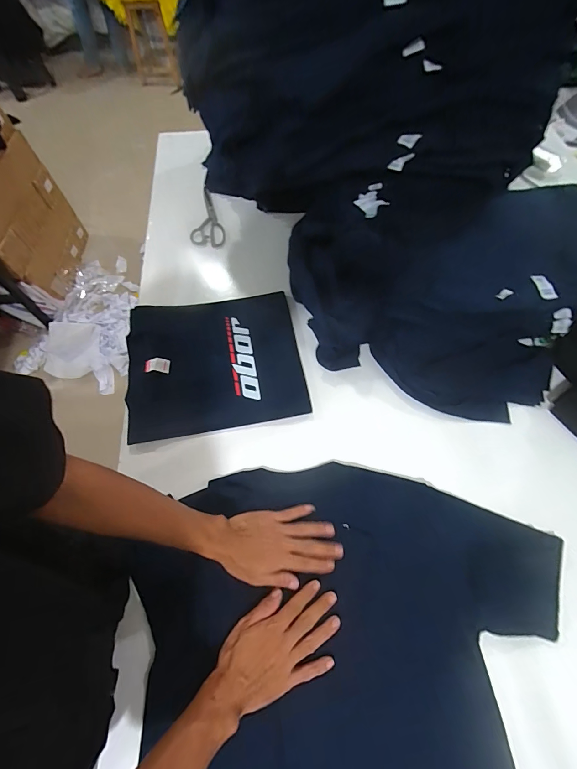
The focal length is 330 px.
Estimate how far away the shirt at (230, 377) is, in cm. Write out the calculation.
Edge pixels: (125, 398), (304, 372)
True span ≈ 35.9 cm
Span in the image = √((304 − 125)² + (398 − 372)²) = 181 px
Depth = focal length × true span / span in the image = 330 × 35.9 / 181 = 65.5 cm
